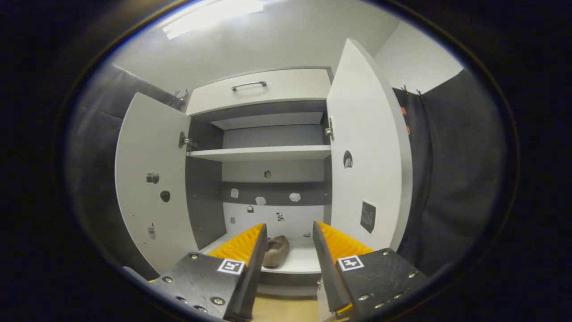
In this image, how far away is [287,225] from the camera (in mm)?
609

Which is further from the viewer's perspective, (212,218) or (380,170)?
(212,218)

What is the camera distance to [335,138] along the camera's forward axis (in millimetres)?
306

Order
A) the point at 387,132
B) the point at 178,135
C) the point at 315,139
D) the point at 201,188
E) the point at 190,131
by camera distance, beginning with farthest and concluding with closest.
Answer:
the point at 315,139
the point at 201,188
the point at 190,131
the point at 178,135
the point at 387,132

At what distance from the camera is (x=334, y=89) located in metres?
0.262

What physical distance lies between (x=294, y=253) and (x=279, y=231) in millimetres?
158

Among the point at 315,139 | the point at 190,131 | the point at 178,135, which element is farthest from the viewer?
the point at 315,139

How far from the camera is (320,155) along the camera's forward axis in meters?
0.463

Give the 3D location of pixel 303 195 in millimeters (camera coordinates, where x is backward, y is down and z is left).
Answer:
(-616, 155, -72)

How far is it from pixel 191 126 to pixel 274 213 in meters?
0.549

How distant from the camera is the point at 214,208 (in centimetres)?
57.2

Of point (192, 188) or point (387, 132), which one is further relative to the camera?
point (192, 188)

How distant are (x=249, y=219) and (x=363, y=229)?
600 mm

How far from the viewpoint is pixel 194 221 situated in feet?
1.372

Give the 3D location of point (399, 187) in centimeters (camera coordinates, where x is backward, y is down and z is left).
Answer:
(-9.0, 2.2, -9.3)

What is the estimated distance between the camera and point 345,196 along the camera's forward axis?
239 millimetres

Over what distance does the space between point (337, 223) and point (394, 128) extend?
25.5 centimetres

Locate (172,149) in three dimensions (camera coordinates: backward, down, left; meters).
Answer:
(-0.343, -0.053, 0.361)

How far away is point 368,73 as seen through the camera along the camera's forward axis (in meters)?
0.112

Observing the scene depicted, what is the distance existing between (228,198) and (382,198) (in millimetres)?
680

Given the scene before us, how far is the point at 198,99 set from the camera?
404 mm

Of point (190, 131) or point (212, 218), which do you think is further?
point (212, 218)

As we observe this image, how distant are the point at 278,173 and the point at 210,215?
15.04 inches
